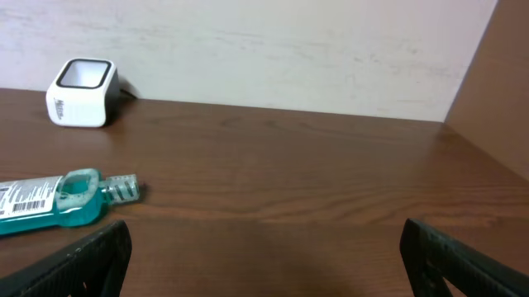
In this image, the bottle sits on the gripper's left.
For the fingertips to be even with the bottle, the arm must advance 14 cm.
